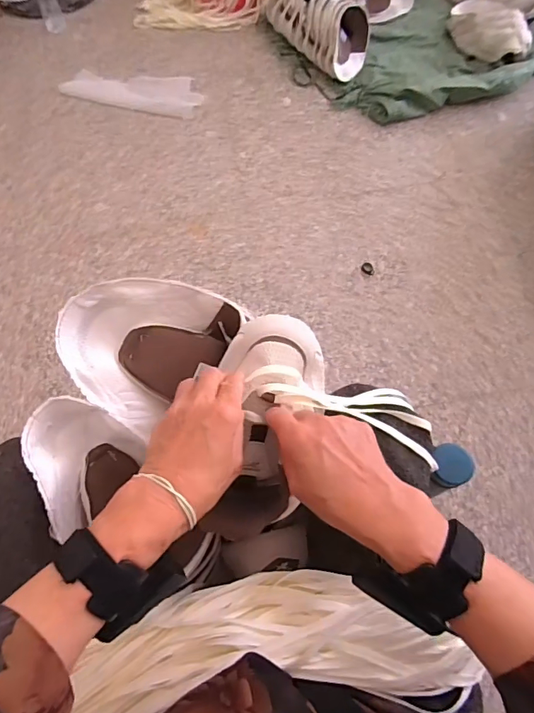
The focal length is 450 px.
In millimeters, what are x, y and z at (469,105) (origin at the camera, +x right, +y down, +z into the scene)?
(576, -715, 1331)

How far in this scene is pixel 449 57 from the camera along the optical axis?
54.65 inches

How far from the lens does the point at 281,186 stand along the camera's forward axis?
3.904 ft

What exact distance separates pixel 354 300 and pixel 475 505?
19.40 inches

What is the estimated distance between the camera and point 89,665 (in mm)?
372

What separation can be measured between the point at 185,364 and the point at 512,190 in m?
1.133

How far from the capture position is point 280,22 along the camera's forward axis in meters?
1.403

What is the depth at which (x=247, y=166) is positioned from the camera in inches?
48.05

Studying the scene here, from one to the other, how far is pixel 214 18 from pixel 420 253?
1010 millimetres

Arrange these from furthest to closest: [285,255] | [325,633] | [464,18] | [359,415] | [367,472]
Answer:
1. [464,18]
2. [285,255]
3. [359,415]
4. [325,633]
5. [367,472]

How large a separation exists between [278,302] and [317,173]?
40.9 cm

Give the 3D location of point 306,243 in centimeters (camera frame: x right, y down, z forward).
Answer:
(9.5, -27.4, 111.9)

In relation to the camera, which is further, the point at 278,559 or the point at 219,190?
the point at 219,190

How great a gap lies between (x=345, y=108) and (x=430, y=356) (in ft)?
2.543

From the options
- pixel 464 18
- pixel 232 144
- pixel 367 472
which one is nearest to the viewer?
pixel 367 472

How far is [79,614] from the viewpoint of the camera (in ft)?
0.873

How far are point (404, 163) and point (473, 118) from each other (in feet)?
0.973

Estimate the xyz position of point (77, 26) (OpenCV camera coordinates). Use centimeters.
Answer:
(-60.5, -104.9, 145.9)

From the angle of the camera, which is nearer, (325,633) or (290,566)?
(325,633)

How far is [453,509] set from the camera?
2.822 ft

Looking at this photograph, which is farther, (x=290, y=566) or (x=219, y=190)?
(x=219, y=190)

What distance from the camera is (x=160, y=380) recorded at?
457mm

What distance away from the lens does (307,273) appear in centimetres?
106.9
